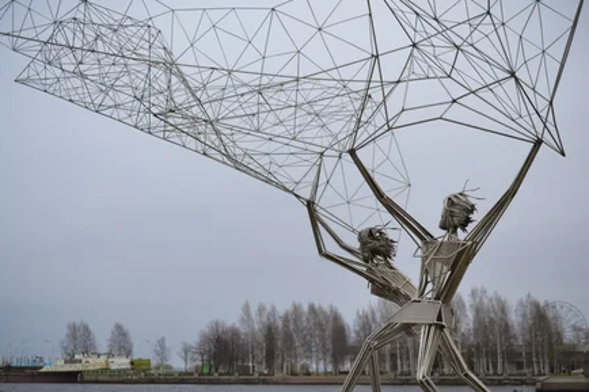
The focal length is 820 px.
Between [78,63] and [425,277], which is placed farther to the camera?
[78,63]

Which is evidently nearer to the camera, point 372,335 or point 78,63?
point 372,335

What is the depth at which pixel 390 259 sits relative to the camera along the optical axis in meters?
23.3

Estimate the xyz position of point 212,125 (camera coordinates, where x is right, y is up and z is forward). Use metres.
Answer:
(-2.56, 2.20, 25.68)

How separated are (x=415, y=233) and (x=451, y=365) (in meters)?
3.53

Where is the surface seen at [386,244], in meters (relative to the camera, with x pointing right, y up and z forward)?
(2.54, -1.36, 23.02)

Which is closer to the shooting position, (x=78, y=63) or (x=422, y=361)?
(x=422, y=361)

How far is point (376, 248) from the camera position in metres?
23.0

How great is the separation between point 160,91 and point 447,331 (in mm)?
11761

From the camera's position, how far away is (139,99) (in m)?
25.9

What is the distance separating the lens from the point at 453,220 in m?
21.7

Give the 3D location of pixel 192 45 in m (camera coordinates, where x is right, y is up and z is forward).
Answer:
(-3.33, 4.89, 26.69)

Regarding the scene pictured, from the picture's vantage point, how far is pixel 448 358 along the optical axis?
21009 millimetres

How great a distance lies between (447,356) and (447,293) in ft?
5.17

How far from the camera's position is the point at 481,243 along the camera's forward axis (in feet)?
70.1

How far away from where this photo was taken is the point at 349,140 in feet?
84.8

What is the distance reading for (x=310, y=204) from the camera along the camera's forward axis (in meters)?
23.9

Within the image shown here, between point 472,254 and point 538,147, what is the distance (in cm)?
318

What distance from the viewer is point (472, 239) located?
69.5 ft

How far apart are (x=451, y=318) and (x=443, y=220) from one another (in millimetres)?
2559

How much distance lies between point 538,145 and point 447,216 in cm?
293
